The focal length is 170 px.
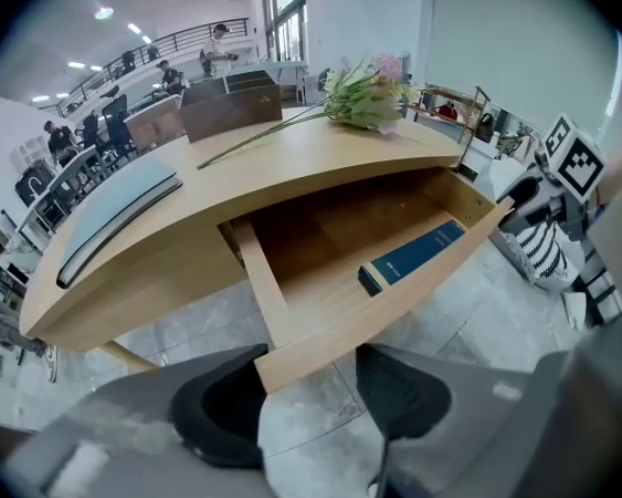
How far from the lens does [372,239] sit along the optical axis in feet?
0.612

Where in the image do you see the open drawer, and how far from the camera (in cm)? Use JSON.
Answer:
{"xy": [315, 236], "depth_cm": 16.2}

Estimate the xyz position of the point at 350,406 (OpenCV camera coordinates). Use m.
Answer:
(0.102, 0.395, 0.311)

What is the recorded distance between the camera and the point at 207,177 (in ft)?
0.419

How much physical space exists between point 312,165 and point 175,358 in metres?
0.649

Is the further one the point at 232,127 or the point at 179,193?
the point at 232,127

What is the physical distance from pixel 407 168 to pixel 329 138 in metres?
0.094

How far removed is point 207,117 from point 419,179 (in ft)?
1.345

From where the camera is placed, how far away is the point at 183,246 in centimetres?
13.1

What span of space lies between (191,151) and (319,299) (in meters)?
0.281

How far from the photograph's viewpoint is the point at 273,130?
171 mm

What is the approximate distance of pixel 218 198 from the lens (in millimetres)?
102

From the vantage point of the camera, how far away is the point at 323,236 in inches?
6.39

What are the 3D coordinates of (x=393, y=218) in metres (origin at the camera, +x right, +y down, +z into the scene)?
(0.097, -0.037, 0.183)

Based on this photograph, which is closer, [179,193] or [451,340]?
[179,193]

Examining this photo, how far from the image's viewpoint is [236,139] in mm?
207

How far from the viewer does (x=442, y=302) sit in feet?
1.581

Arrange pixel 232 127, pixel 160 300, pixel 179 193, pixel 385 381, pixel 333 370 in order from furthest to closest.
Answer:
pixel 333 370
pixel 232 127
pixel 160 300
pixel 179 193
pixel 385 381
